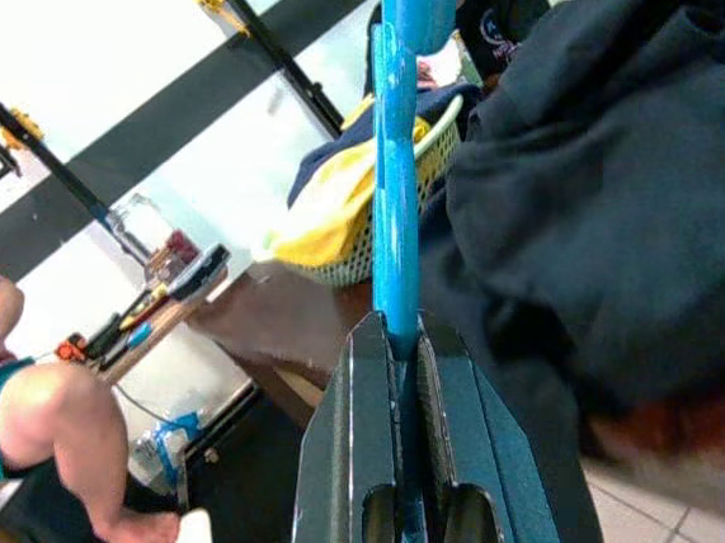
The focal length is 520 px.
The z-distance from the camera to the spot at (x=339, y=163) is 518 millimeters.
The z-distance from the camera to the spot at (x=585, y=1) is 229 millimeters.
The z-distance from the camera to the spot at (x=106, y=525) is 983 millimeters.
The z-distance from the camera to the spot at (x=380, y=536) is 67 millimeters.
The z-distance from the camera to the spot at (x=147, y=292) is 1141 millimeters.
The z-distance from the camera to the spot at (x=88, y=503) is 952 millimeters.
